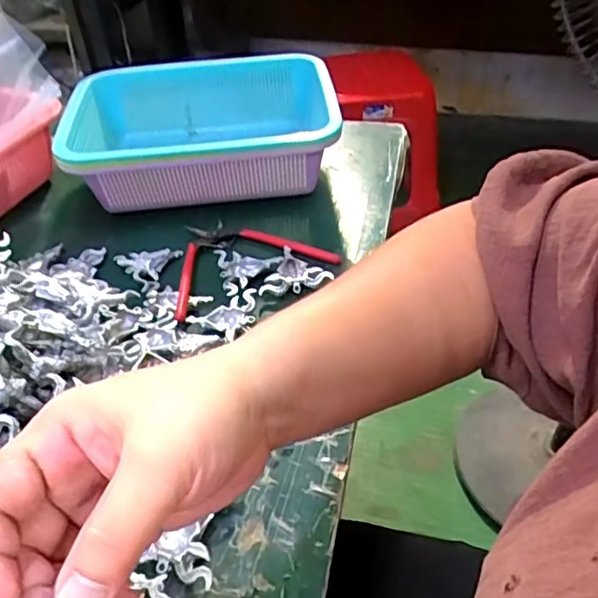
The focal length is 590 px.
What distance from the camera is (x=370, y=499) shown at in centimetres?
108.6

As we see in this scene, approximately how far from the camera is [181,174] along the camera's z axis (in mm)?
536

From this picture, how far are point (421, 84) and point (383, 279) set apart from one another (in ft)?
3.297

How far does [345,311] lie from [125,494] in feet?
0.437

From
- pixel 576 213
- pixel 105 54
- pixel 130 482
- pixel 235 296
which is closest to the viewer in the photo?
pixel 130 482

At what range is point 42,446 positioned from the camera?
202 mm

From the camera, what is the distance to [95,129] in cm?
60.9

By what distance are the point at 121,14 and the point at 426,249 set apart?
1685mm

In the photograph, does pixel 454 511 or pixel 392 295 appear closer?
pixel 392 295

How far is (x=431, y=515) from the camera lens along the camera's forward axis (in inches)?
42.73

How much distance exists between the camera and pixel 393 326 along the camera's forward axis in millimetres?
287

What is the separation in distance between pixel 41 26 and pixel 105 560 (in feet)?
5.845

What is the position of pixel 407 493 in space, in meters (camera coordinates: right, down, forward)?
(0.201, 0.361, 1.086)

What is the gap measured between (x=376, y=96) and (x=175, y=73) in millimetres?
746

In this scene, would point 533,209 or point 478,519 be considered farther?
point 478,519

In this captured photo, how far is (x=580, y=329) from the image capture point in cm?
25.1

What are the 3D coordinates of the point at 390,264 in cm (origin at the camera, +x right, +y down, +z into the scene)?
(4.7, -1.8, 30.6)

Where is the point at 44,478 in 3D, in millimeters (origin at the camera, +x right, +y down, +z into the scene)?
(-88, 62, 203)

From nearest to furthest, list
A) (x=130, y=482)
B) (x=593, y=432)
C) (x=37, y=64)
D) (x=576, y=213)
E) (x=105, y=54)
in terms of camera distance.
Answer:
(x=130, y=482)
(x=593, y=432)
(x=576, y=213)
(x=37, y=64)
(x=105, y=54)

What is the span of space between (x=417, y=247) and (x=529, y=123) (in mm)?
1826

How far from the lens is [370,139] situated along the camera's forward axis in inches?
25.56

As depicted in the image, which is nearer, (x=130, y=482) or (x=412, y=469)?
(x=130, y=482)

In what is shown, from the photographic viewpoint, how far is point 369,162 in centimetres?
62.8
